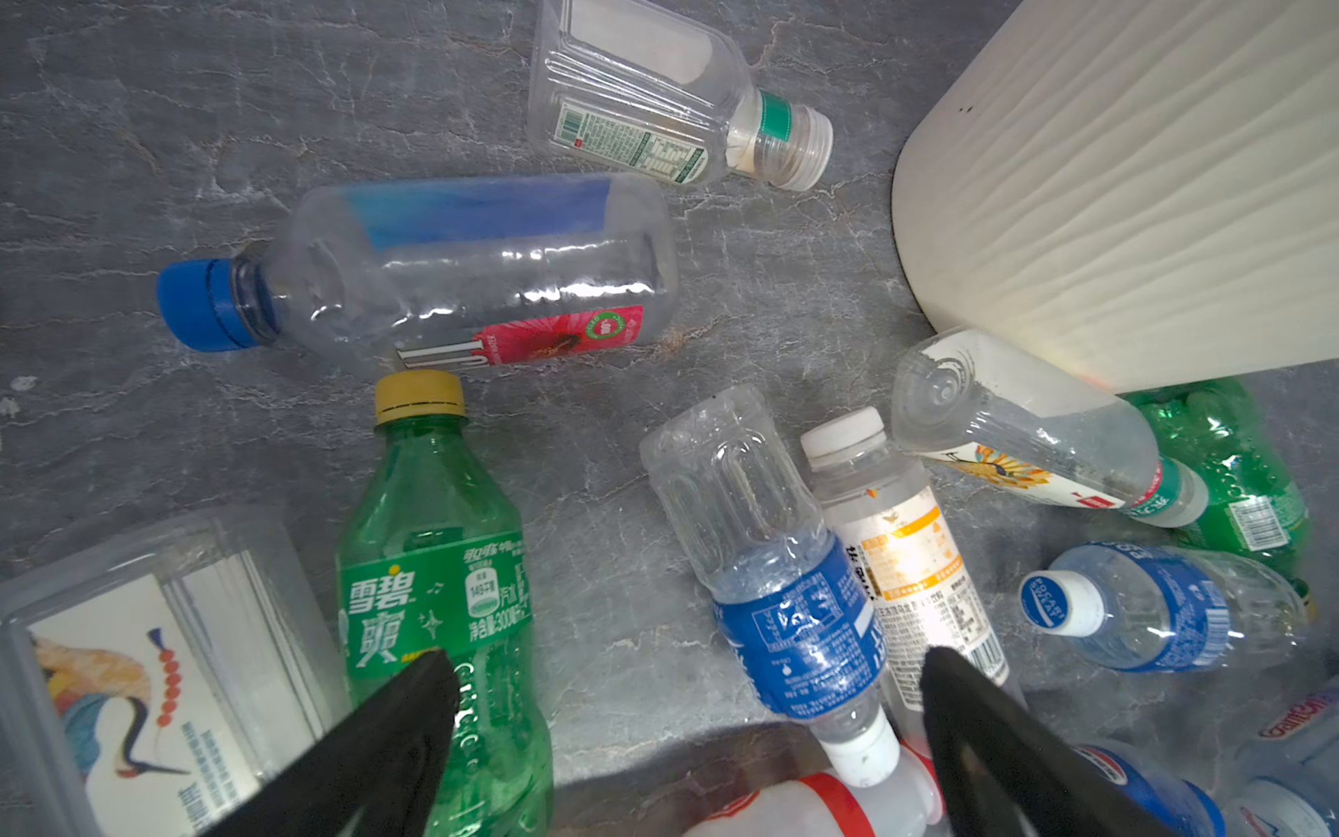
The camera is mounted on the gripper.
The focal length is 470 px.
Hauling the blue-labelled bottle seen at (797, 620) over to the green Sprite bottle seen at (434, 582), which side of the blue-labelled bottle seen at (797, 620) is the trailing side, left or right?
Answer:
right
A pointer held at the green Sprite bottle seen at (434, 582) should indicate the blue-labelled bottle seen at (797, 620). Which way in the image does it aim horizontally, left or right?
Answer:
right
